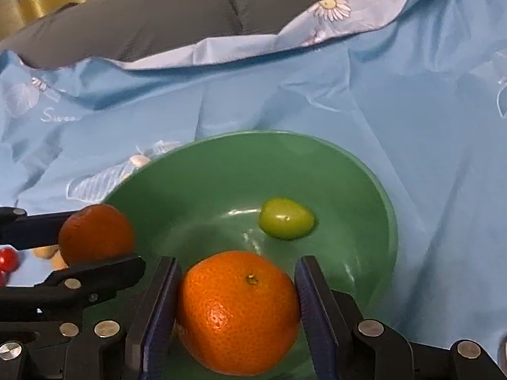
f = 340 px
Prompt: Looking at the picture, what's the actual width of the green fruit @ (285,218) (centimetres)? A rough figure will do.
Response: 3

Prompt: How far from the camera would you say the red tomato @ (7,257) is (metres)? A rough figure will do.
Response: 0.31

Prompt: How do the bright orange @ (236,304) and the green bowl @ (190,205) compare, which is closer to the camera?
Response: bright orange

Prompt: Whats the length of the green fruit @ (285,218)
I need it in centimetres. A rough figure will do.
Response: 4

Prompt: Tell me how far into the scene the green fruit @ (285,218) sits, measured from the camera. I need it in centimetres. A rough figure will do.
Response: 26

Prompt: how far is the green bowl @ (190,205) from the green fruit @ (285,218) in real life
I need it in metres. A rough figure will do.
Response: 0.08

